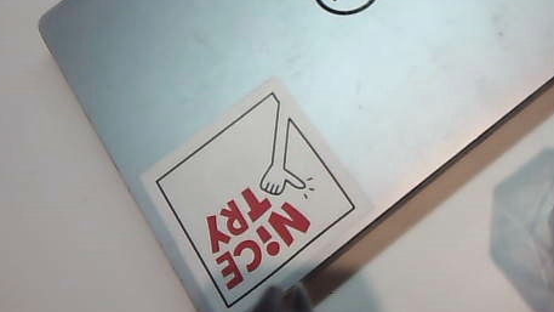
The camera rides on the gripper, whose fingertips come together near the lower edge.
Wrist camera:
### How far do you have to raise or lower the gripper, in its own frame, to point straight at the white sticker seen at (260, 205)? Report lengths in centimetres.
Down: 10.7 cm

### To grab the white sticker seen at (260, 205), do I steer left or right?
Left

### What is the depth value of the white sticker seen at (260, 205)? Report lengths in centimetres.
27.6 cm

